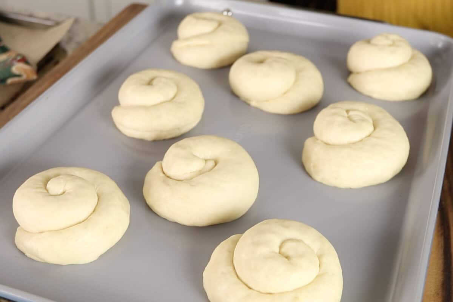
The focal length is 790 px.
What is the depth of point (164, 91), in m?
0.634
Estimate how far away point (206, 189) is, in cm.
54.9
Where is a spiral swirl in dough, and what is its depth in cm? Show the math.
Pixel: (202, 181)
Edge pixels: (143, 191), (257, 172)
Size in the image = √((257 − 143)² + (191 − 172)²) = 116 px
Physical size ≈ 8.2 cm
Distance = focal length × physical size / size in the image = 790 × 8.2 / 116 = 55.8 cm
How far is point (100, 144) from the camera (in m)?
0.623
